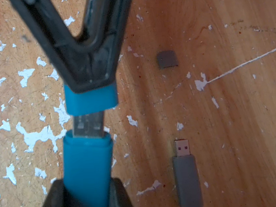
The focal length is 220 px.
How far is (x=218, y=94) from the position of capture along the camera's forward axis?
239 millimetres

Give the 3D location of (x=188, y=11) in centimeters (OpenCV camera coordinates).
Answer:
(5.1, -9.0, 23.7)

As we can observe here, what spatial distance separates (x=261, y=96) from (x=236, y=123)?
41mm

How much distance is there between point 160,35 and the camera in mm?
223

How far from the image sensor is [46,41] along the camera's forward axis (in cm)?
6.3

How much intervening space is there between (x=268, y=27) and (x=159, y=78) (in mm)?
142

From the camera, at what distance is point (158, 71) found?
21.9 cm

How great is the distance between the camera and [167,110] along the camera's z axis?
0.219 m

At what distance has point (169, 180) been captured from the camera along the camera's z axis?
0.702 ft

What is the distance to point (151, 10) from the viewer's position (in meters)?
0.222

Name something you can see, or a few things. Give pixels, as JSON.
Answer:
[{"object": "blue drive", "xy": [86, 163]}]

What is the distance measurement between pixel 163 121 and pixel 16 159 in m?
0.132

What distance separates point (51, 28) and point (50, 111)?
129 millimetres

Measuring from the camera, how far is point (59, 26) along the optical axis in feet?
0.210

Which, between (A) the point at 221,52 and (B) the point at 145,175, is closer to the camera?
(B) the point at 145,175

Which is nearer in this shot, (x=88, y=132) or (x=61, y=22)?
(x=61, y=22)

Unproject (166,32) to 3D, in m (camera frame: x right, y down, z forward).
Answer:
(0.027, -0.067, 0.225)

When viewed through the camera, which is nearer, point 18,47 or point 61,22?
point 61,22
